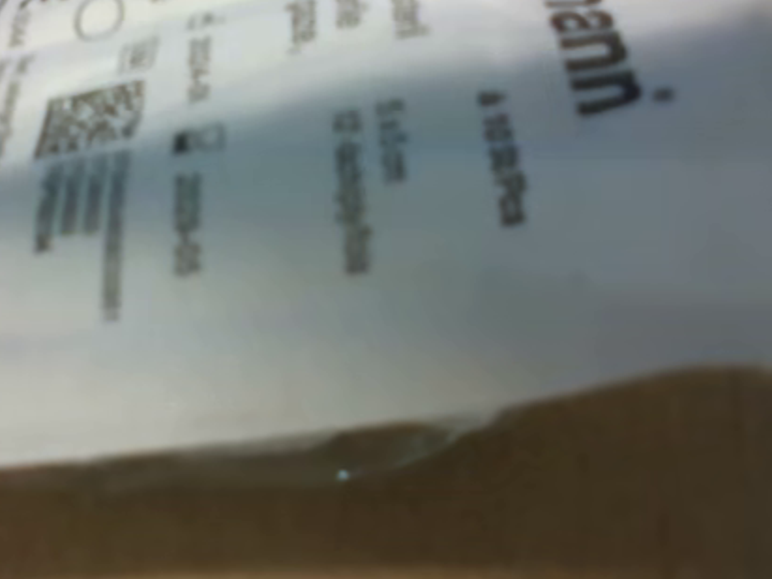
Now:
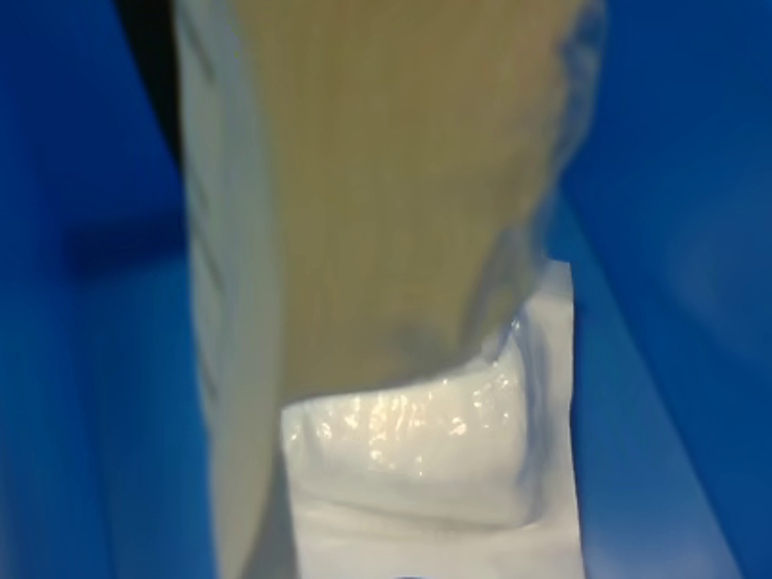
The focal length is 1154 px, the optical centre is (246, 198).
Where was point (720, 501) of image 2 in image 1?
out of view
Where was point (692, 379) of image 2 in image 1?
out of view
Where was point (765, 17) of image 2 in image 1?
out of view
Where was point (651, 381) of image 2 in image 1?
out of view
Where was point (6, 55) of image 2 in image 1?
out of view
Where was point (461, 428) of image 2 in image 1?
out of view
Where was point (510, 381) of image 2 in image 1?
out of view
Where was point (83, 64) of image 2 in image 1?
out of view
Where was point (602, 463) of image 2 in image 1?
out of view
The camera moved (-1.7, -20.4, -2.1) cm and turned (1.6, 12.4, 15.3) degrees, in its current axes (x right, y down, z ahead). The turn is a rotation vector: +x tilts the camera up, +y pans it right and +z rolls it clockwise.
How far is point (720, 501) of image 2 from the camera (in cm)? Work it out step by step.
Same point in image 1: out of view, so can't triangulate
Depth ≈ 24.2 cm
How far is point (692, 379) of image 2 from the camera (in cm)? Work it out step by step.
Same point in image 1: out of view, so can't triangulate
Depth ≈ 24.5 cm
